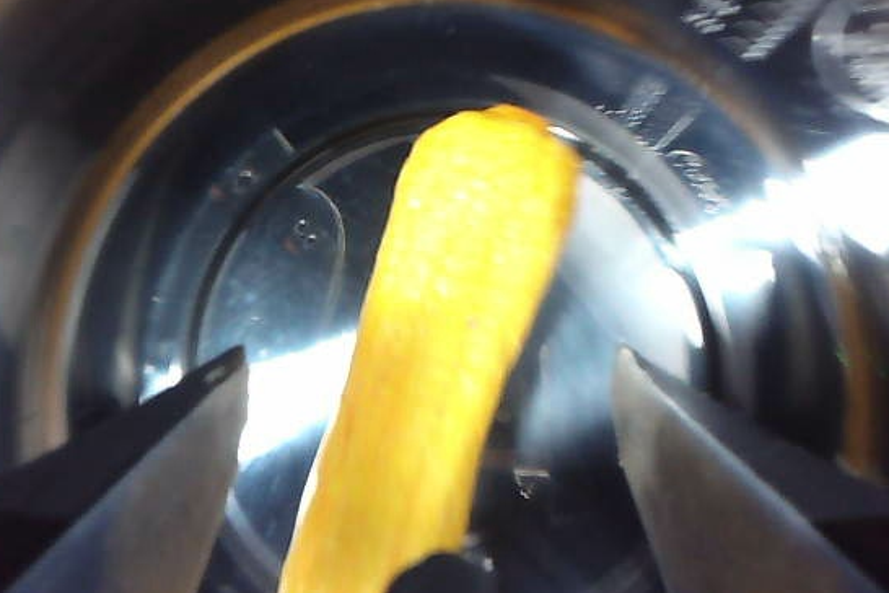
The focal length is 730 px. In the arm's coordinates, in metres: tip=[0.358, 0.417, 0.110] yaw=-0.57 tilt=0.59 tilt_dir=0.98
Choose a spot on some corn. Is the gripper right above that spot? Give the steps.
Corn: pixel (446, 341)
Going straight down, the gripper lands at: (432, 365)
Offset right in the picture ≈ 0.003 m
Offset up in the picture ≈ 0.004 m
Picture right, in the arm's axes = (cos(yaw), sin(yaw)) = (cos(-0.57), sin(-0.57)) = (0.842, -0.540)
Picture up, in the arm's axes = (-sin(yaw), cos(yaw)) = (0.540, 0.842)
Move = offset right · picture right + offset up · picture up = 0.003 · (0.842, -0.540) + 0.004 · (0.540, 0.842) = (0.005, 0.002) m
Goal = tip + move = (0.358, 0.417) + (0.005, 0.002) = (0.363, 0.419) m
Distance to move = √(0.005² + 0.002²) = 0.005 m
Lined up (within 0.02 m)? 0.005 < 0.02, so yes
